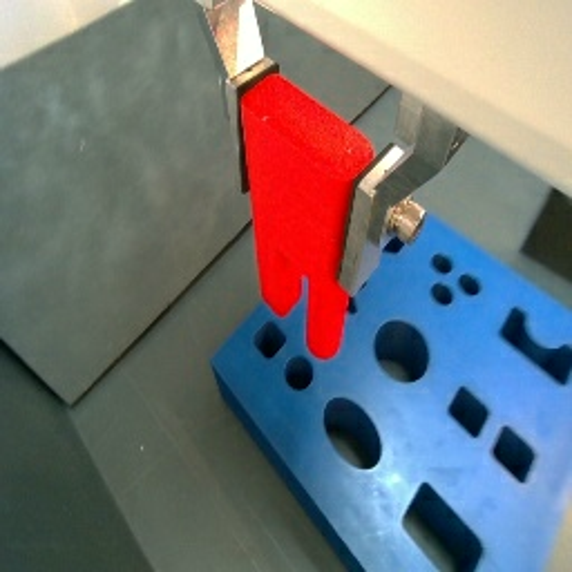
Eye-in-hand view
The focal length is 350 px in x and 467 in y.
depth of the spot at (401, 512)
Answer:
Its depth is about 21.9 cm.
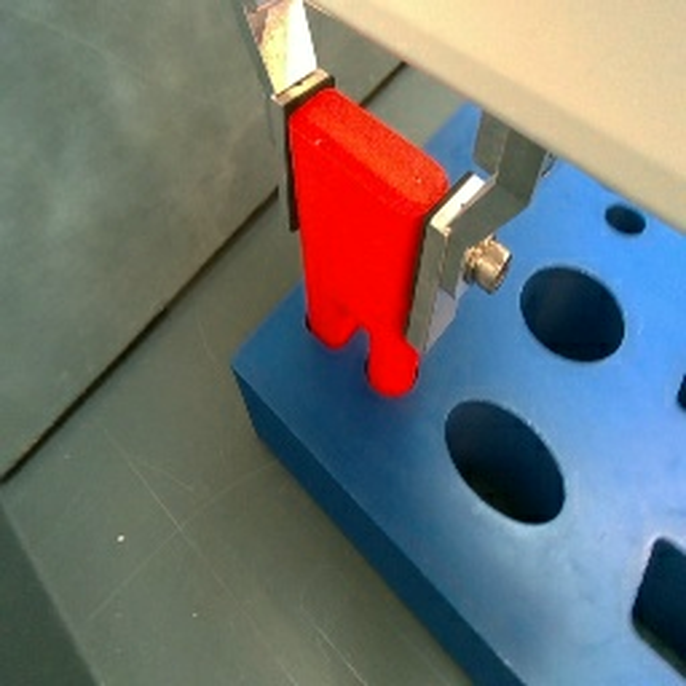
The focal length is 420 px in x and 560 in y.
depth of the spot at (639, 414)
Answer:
Its depth is about 15.8 cm.
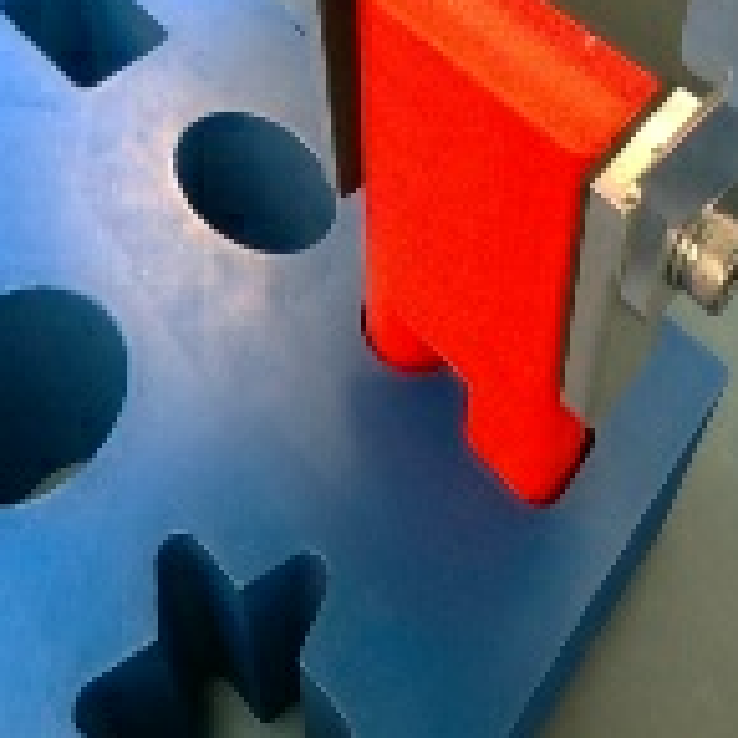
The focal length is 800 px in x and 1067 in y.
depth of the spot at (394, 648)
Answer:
Its depth is about 14.0 cm.
